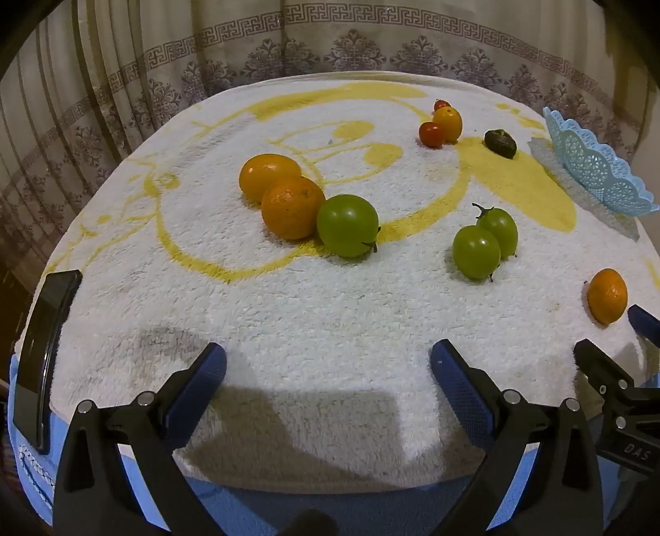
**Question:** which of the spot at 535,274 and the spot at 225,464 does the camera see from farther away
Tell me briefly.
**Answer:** The spot at 535,274 is more distant.

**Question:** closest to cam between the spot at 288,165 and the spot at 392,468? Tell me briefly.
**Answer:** Pretty sure it's the spot at 392,468.

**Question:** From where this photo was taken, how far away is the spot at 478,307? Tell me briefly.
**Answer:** It's 11.8 cm away.

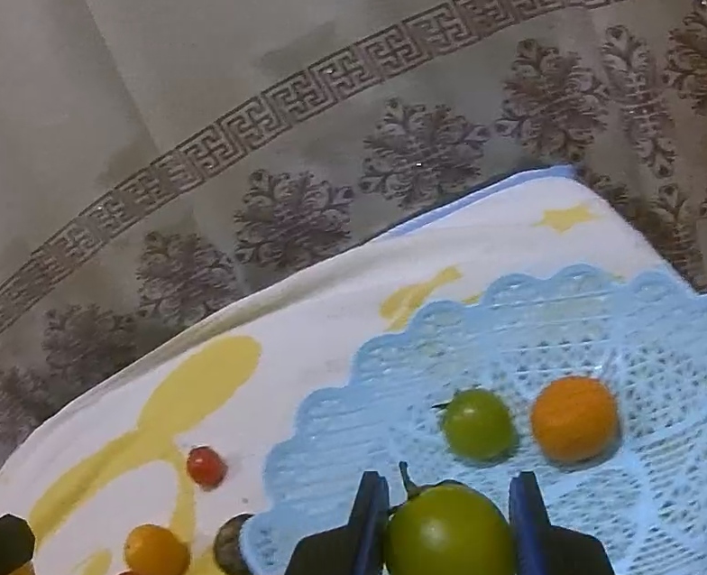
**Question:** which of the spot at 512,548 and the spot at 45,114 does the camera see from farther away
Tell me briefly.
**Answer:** The spot at 45,114 is more distant.

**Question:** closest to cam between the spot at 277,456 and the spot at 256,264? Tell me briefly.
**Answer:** Pretty sure it's the spot at 277,456.

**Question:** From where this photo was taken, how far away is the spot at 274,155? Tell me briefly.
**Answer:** It's 57.1 cm away.

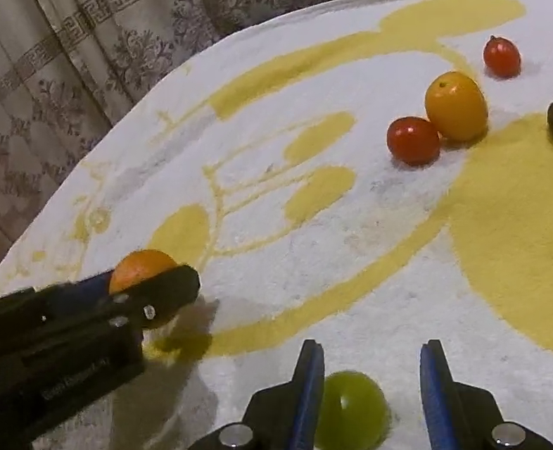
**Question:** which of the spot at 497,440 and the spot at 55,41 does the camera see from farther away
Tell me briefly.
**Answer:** The spot at 55,41 is more distant.

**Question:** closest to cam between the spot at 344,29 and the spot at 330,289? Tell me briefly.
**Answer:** Pretty sure it's the spot at 330,289.

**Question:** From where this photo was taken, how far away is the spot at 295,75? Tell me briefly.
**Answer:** It's 38.3 cm away.

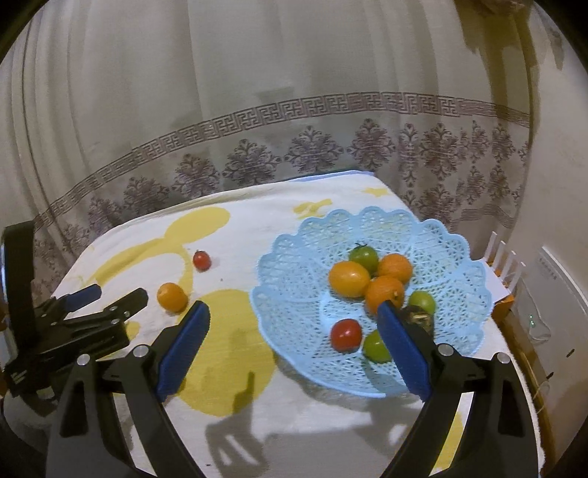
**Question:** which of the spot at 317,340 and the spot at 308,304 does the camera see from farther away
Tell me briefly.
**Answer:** The spot at 308,304 is more distant.

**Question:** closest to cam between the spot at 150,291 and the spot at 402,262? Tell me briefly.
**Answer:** Pretty sure it's the spot at 402,262.

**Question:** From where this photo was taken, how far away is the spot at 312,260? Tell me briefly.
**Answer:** It's 25.5 cm away.

